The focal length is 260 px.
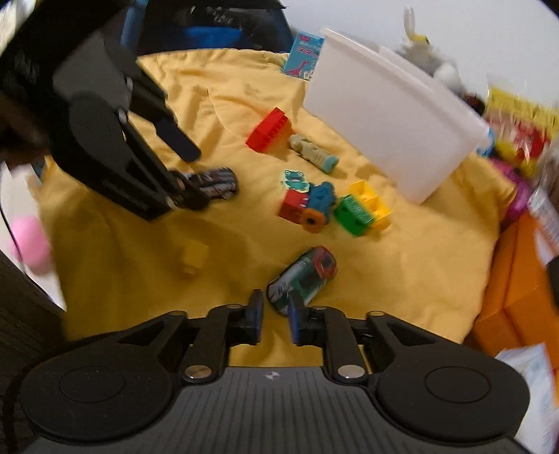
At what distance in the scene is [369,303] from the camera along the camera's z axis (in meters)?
0.21

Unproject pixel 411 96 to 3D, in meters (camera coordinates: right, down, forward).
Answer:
(0.156, -0.162, 0.243)

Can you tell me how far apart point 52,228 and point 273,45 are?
1085 mm

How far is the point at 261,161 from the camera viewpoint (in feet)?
0.90

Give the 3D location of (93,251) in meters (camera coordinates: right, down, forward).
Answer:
(-0.132, 0.011, 0.155)

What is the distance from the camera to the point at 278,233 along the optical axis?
0.739ft

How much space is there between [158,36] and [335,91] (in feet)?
1.75

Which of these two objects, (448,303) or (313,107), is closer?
(448,303)

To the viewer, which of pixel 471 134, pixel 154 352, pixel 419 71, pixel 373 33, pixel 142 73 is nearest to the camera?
pixel 154 352

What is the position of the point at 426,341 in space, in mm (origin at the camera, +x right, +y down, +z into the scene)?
(46, 32, 66)

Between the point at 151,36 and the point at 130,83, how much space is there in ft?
1.74

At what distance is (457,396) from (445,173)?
299 millimetres

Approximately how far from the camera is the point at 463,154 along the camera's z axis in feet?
0.77

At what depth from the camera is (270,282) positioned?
0.19 metres

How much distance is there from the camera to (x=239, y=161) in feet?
0.87

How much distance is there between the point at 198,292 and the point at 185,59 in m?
0.44

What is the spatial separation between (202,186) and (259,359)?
0.477ft

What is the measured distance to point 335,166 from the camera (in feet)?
0.98

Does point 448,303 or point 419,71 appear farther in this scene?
point 419,71

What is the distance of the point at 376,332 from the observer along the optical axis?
76 millimetres

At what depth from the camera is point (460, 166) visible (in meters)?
0.41

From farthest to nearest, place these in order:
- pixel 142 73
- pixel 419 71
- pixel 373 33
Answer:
pixel 373 33 → pixel 419 71 → pixel 142 73
